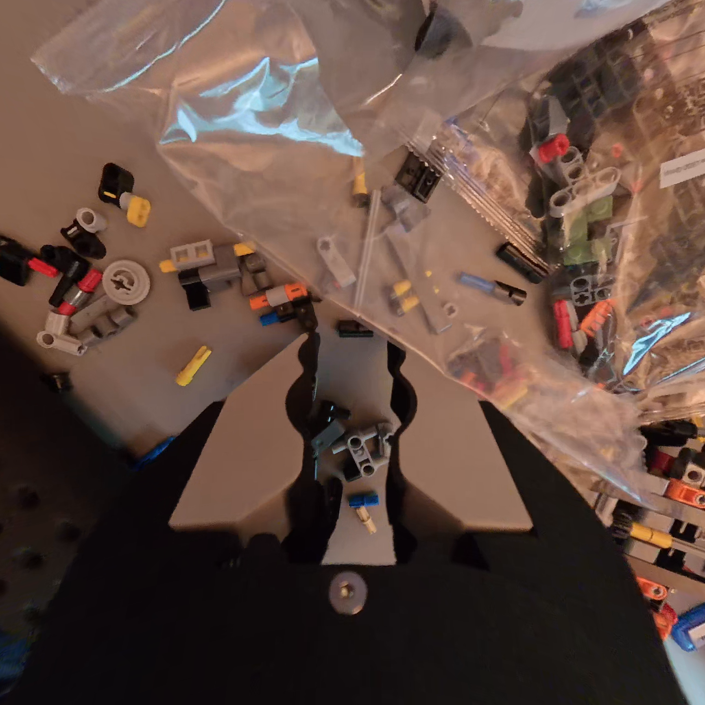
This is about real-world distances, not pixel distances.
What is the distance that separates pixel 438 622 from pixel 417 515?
24 mm

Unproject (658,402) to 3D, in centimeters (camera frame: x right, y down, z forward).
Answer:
(14.8, 2.5, 15.9)

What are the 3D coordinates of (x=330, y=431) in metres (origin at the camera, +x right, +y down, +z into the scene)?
(-0.011, 0.039, 0.156)

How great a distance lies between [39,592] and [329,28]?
0.874 feet

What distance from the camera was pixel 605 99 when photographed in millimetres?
127

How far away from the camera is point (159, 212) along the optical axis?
0.144 meters

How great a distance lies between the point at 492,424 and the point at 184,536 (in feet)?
0.244

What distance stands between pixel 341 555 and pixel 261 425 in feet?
0.429

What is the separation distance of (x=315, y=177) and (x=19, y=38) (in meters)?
0.121

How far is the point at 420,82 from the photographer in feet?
0.452

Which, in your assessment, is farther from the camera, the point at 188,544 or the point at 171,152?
the point at 171,152

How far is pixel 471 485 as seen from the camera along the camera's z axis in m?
0.069

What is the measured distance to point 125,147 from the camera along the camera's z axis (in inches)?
5.47

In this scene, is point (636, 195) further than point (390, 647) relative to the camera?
Yes

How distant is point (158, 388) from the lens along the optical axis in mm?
154

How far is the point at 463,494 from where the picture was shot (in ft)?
0.220

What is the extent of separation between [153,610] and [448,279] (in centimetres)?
15.1

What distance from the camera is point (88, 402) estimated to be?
0.152 m

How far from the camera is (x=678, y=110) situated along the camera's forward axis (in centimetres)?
12.3

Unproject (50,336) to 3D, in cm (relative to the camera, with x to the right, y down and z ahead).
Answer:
(-13.3, -0.6, 14.5)
